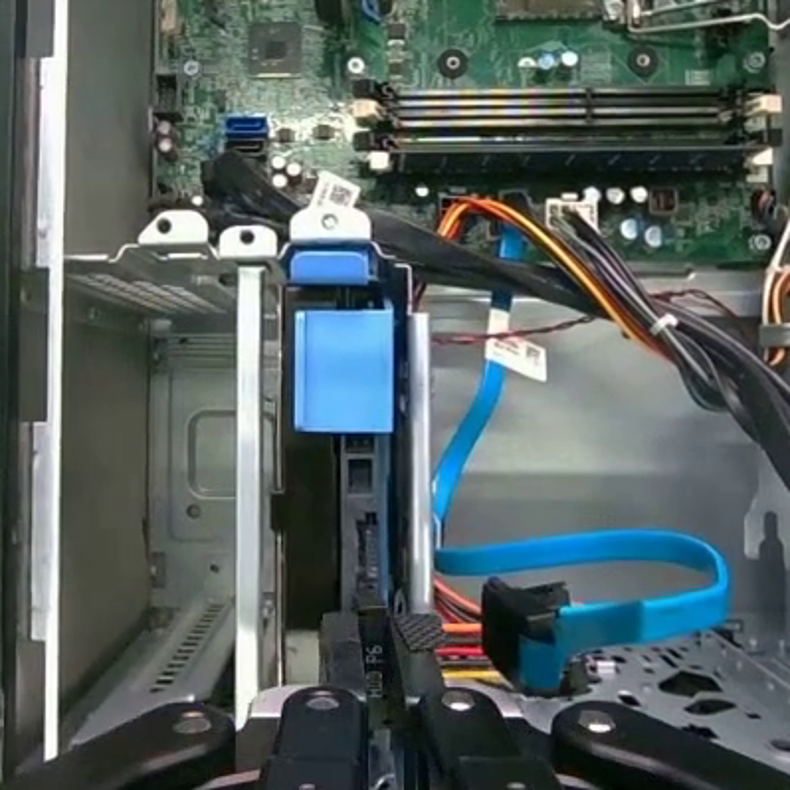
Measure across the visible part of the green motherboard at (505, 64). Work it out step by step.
True span ≈ 24.3 cm
Edge pixels: (157, 64), (771, 64)
Apparent span = 771 - 157 = 614 px
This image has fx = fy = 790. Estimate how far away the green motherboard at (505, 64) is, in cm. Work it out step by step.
Distance = focal length · true span / apparent span = 790 · 24.3 / 614 = 31.3 cm
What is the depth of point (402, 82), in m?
0.313
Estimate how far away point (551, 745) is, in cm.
10.5
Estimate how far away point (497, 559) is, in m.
0.213
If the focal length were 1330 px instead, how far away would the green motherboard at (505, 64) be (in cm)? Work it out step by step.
Distance = focal length · true span / apparent span = 1330 · 24.3 / 614 = 52.6 cm
